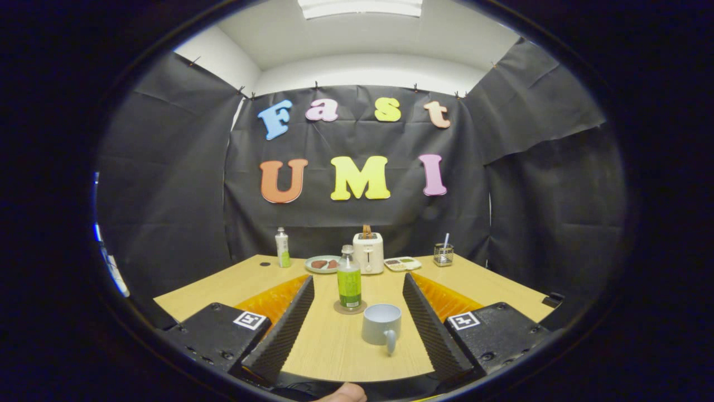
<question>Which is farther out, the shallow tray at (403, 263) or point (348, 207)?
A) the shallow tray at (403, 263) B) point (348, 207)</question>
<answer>B)</answer>
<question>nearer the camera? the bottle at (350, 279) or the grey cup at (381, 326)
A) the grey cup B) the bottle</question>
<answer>A)</answer>
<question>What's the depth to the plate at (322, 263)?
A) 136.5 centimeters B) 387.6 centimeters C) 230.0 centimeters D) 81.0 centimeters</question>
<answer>D)</answer>
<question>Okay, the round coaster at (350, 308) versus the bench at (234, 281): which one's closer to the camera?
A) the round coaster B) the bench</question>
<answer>A)</answer>
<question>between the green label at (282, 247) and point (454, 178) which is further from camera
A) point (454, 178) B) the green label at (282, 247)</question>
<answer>A)</answer>
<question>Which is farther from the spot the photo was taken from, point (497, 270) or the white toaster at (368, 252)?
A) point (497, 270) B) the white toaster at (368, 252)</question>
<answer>A)</answer>
